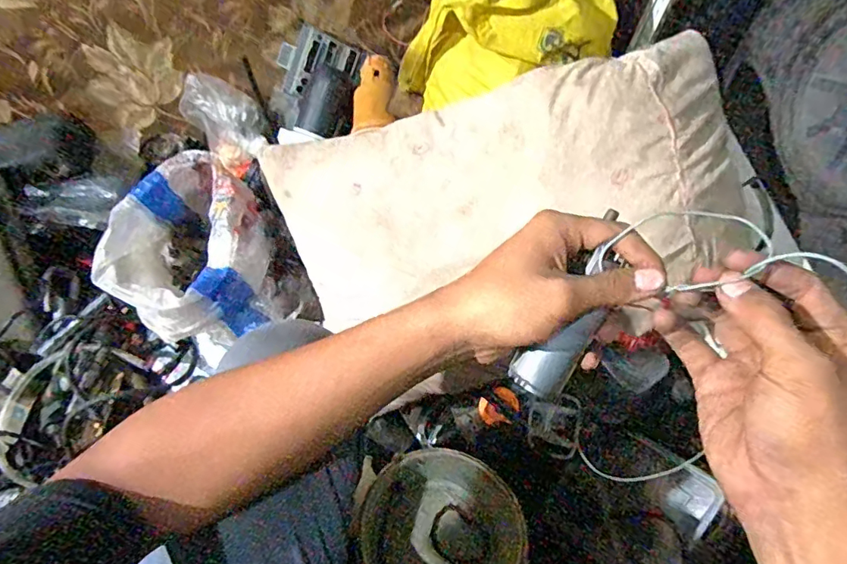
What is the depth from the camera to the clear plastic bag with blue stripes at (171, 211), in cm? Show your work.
Opposite edges: (183, 151), (183, 340)
True size parallel to the image plane ≈ 27.4 cm
Apparent size = 340 - 151 = 189 px
Focal length ≈ 500 px
Depth = focal length × true size / apparent size = 500 × 27.4 / 189 = 72.5 cm
